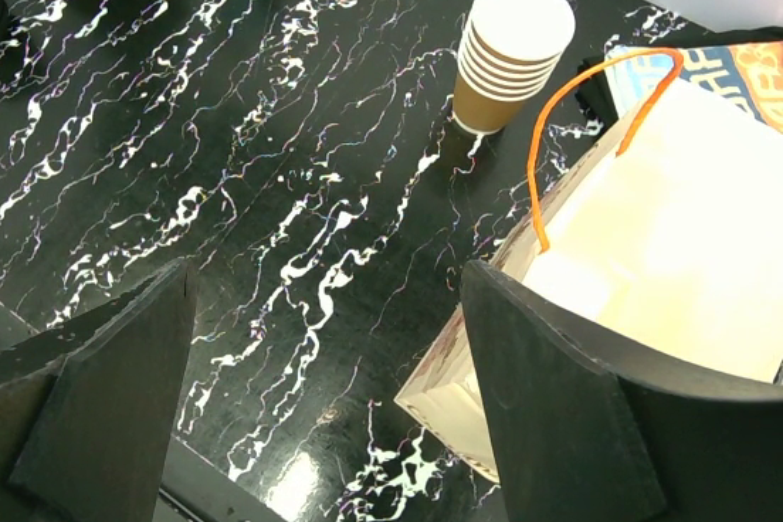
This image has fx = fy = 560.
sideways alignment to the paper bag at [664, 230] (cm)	right by 17.4
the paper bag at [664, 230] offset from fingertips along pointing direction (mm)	90
